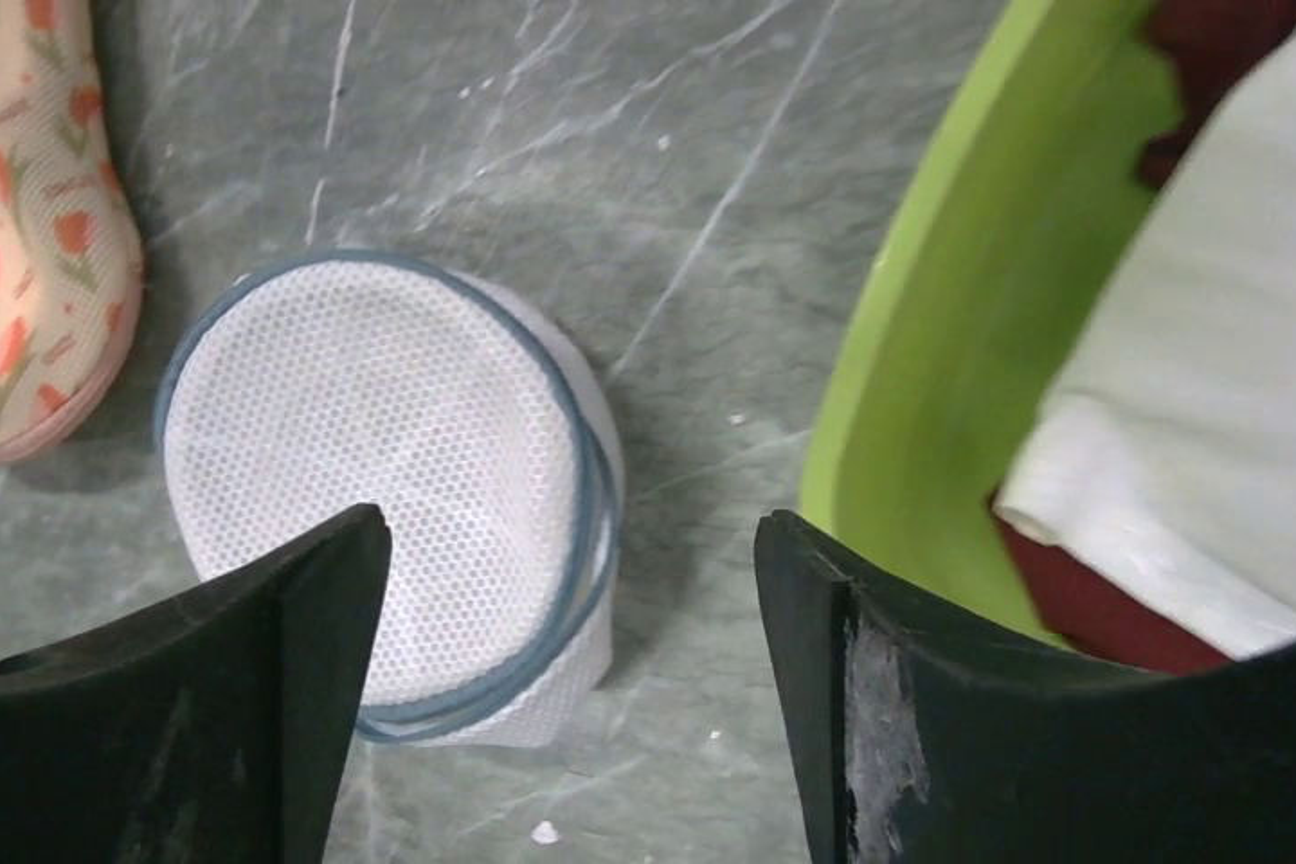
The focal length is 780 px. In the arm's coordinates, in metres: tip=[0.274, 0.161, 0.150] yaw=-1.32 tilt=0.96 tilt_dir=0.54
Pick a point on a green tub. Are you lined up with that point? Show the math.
Green tub: at (1023, 207)
Where the gripper would land if it went straight down: (741, 493)
Gap right in the picture ≈ 0.091 m
Gap up in the picture ≈ 0.088 m
Picture right, in the arm's axes = (cos(yaw), sin(yaw)) = (cos(-1.32), sin(-1.32)) = (0.248, -0.969)
Picture up, in the arm's axes = (-sin(yaw), cos(yaw)) = (0.969, 0.248)
Move = gap right × picture right + gap up × picture up = 0.091 × (0.248, -0.969) + 0.088 × (0.969, 0.248) = (0.108, -0.066) m
Target = tip + move = (0.274, 0.161) + (0.108, -0.066) = (0.382, 0.095) m
Length of the move = √(0.108² + (-0.066)²) = 0.127 m
Lined up (within 0.02 m)? 0.127 ≥ 0.02, so no
